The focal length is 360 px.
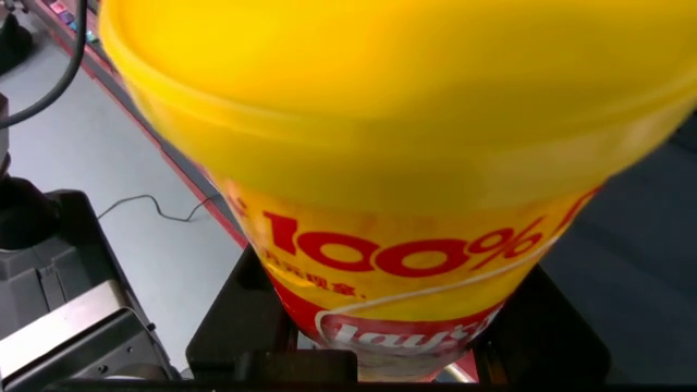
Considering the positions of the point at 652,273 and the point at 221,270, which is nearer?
the point at 652,273

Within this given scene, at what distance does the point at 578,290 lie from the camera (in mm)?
276

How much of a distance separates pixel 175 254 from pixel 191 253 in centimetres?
6.5

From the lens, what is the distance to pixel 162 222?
1.45 meters

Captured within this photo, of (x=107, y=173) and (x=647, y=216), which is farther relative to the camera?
(x=107, y=173)

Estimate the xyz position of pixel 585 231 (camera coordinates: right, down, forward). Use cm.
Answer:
(20.3, 2.9, 30.3)

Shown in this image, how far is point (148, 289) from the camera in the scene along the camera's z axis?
132.1cm

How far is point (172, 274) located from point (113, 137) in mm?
869

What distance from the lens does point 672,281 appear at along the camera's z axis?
10.75 inches

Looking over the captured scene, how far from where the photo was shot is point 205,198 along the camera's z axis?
4.647 ft

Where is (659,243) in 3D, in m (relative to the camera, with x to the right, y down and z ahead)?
(0.256, 0.038, 0.291)

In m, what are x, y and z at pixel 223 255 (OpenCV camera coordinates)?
(-0.453, 0.217, 1.322)

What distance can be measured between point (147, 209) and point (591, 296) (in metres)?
1.60

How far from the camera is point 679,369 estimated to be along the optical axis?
24.1 centimetres

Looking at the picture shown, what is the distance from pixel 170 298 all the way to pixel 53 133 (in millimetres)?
1259

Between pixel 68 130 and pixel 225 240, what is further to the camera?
pixel 68 130

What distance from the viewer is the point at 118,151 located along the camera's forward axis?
1.70 meters

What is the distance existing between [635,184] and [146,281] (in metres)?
1.47

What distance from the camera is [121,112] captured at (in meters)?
1.83

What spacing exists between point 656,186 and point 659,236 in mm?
54

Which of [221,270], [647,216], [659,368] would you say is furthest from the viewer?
[221,270]

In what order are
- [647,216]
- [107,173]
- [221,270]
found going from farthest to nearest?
[107,173] → [221,270] → [647,216]

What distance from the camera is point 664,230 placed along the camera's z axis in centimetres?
29.7
